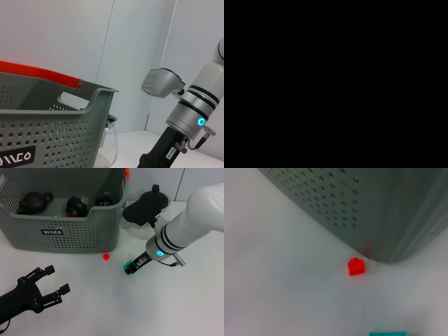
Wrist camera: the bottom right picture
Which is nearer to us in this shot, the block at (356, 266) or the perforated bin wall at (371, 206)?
The perforated bin wall
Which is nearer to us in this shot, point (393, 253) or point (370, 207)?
Point (370, 207)
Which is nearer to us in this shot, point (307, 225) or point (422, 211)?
Point (422, 211)
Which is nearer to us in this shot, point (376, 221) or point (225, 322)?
Point (376, 221)
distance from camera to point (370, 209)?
Roughly 13.5 cm
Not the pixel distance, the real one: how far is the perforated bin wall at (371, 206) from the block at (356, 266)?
Roughly 9.0 cm
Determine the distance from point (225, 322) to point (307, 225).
Roughly 13.4 cm
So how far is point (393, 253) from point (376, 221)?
Roughly 5.5 cm
